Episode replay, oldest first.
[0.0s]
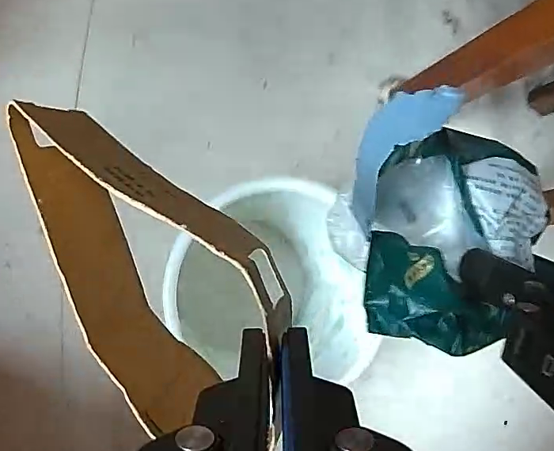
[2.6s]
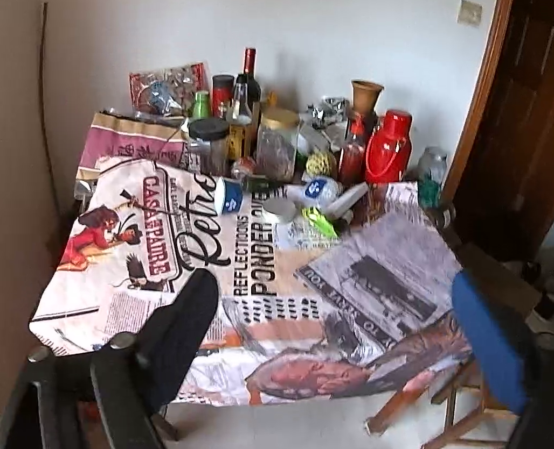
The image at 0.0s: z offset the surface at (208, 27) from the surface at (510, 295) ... 39.2 centimetres
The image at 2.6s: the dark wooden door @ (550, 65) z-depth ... 115.6 centimetres
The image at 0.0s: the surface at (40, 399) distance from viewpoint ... 45.3 centimetres
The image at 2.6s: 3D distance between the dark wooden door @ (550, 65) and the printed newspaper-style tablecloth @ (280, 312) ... 184.1 centimetres
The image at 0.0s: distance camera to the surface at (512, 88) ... 66.9 centimetres
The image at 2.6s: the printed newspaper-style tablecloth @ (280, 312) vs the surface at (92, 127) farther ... the surface at (92, 127)
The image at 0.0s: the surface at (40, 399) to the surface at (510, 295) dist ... 47.7 centimetres
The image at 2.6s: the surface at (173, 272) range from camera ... 53.9 centimetres
